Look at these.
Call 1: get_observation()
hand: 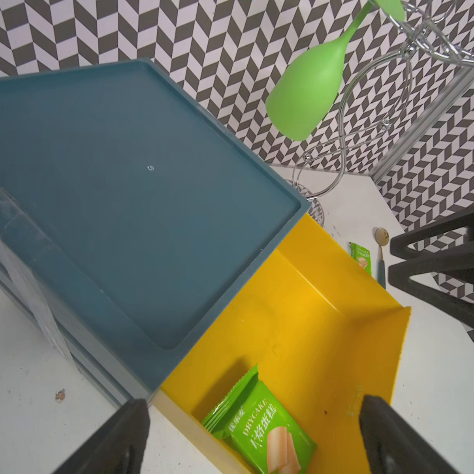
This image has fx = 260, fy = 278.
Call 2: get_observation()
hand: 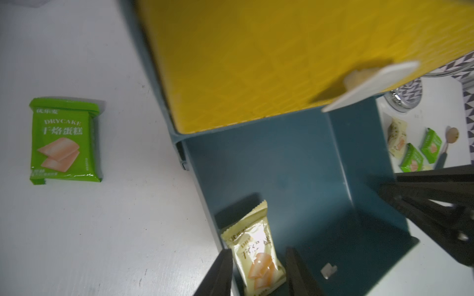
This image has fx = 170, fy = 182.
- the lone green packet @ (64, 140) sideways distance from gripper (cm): left 18.9
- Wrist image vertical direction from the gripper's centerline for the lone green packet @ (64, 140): up
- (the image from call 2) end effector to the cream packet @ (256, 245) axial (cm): 4.3
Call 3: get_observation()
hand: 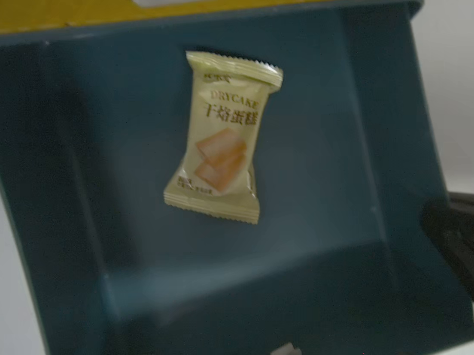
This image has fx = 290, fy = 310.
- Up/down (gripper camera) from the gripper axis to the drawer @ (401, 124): up
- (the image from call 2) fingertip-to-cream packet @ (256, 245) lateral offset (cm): right 1.0
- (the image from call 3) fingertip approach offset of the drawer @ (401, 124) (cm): 10.6
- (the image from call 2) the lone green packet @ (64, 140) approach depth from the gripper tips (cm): 9.8
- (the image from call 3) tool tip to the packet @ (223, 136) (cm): 12.3
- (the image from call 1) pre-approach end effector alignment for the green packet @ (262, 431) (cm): right 2.1 / down 12.6
